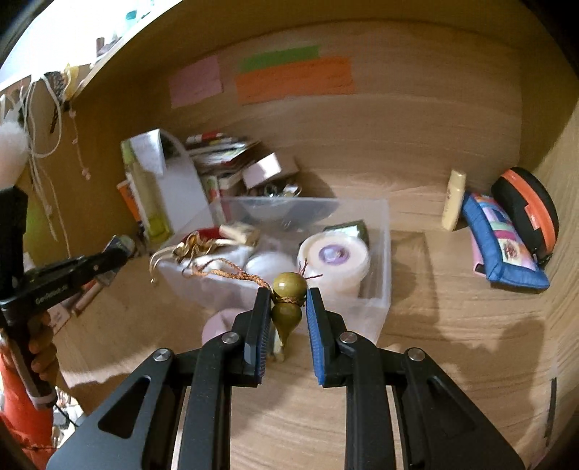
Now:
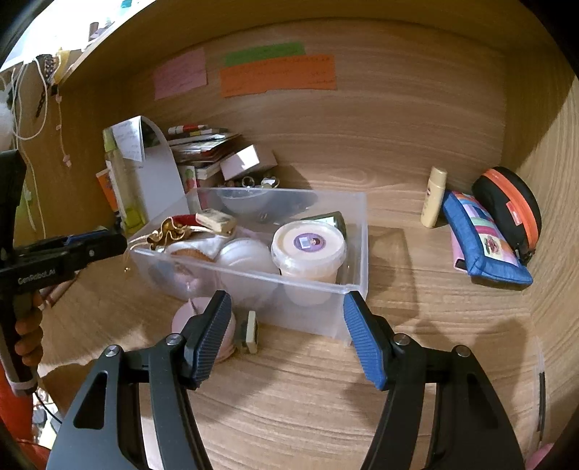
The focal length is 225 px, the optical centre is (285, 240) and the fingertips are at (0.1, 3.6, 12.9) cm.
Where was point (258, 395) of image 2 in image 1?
[285, 400]
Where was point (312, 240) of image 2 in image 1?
[337, 252]
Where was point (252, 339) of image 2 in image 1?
[279, 348]
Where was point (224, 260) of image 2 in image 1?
[250, 273]
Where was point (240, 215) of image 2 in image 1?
[263, 223]
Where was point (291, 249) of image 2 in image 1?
[316, 261]
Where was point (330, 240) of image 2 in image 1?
[354, 251]
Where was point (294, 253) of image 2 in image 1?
[319, 265]
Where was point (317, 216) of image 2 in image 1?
[340, 224]
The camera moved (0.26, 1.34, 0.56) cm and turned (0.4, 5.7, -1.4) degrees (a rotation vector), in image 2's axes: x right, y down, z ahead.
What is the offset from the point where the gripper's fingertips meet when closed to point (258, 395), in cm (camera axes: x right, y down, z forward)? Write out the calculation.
In image 1: (285, 400)
Lens distortion: too large to triangulate
Depth by eye ≈ 15.0 cm
Right of the camera ≈ -2.2 cm
Down from the camera ≈ 12.6 cm
From the fingertips = (right, down, depth) − fingertips = (-2.2, 12.6, 15.0) − (0.1, 3.6, 12.9) = (-2.3, 9.0, 2.1) cm
Between the fingers? no
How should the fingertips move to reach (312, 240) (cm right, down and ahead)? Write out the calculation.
In image 1: (337, 252)
Lens distortion: too large to triangulate
Depth by eye ≈ 20.7 cm
Right of the camera = (x − centre x) × depth / focal length = (312 − 285) × 20.7 / 225 = 2.5 cm
Down from the camera = (y − centre y) × depth / focal length = (240 − 240) × 20.7 / 225 = 0.0 cm
From the fingertips = (right, down, depth) − fingertips = (2.5, 0.0, 20.7) − (0.1, 3.6, 12.9) = (2.4, -3.6, 7.8) cm
Between the fingers? no
